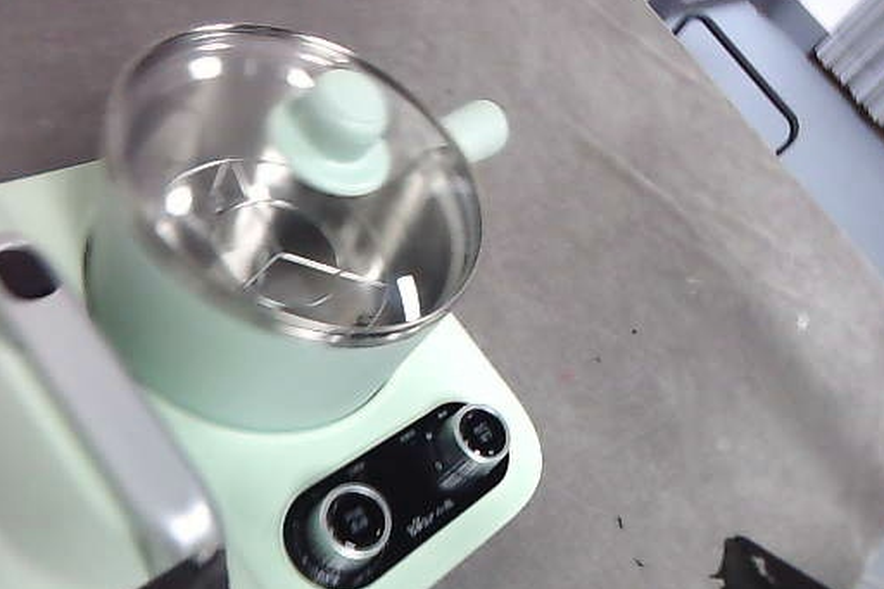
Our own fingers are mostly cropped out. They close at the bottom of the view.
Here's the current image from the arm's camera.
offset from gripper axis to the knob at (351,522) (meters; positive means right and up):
[-0.05, -0.10]
